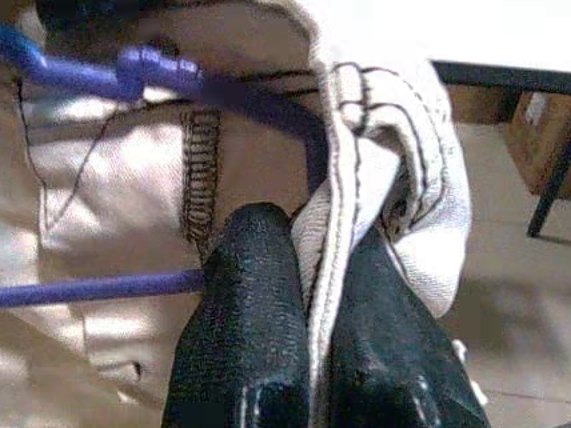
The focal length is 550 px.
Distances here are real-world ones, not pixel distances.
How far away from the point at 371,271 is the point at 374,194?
0.037ft

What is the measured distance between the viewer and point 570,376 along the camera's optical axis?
970 mm

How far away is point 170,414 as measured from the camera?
0.06 meters

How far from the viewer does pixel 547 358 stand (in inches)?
38.45

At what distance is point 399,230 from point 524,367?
999 millimetres

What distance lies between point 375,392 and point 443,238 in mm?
37

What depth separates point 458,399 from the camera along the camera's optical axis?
6.1 cm

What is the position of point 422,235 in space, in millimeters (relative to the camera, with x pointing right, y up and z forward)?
(21, -3, 86)

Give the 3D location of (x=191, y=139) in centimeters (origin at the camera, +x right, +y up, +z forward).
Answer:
(-2.2, 1.8, 12.5)

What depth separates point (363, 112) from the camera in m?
0.08

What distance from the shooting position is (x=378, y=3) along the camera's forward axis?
585 millimetres

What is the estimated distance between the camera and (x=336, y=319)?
2.71 inches

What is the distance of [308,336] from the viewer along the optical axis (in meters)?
0.07

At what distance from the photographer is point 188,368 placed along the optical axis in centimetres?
6.3

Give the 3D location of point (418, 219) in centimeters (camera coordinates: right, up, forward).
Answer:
(2.0, -0.1, 8.5)

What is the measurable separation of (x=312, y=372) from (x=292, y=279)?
0.037 ft

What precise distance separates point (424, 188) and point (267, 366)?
1.51 inches
